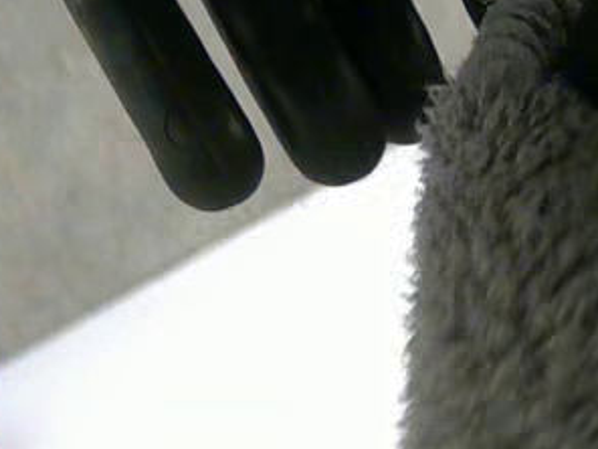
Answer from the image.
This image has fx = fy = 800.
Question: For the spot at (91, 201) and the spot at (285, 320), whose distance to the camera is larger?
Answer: The more distant is the spot at (91, 201).

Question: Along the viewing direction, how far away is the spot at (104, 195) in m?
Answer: Looks like 0.697 m.

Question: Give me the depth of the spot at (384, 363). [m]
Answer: Looks like 0.437 m.

